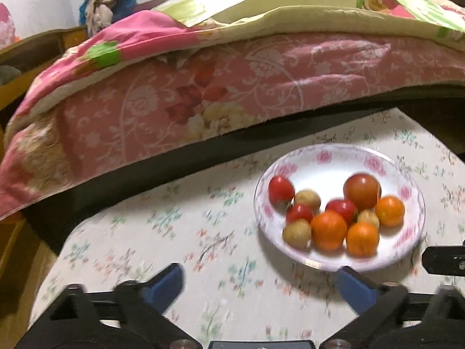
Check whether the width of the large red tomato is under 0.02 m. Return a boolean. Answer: False
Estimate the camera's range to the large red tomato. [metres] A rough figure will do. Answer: 0.25
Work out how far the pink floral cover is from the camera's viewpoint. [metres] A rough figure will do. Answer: 0.30
